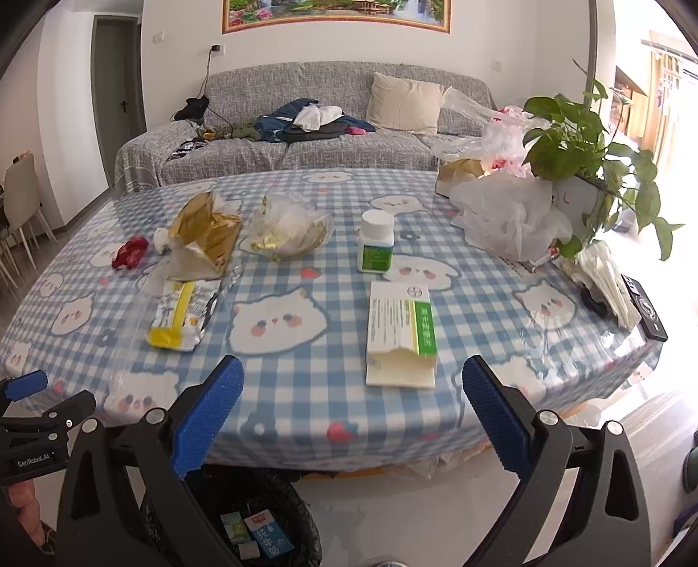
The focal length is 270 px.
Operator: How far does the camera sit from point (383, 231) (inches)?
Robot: 11.8 inches
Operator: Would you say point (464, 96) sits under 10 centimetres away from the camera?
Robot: Nope
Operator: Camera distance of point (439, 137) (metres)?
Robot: 1.360 metres
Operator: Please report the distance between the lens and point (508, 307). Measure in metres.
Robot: 0.293 metres
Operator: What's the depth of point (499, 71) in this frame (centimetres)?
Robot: 138.7 centimetres
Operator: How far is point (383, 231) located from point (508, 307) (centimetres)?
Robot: 17.8 centimetres
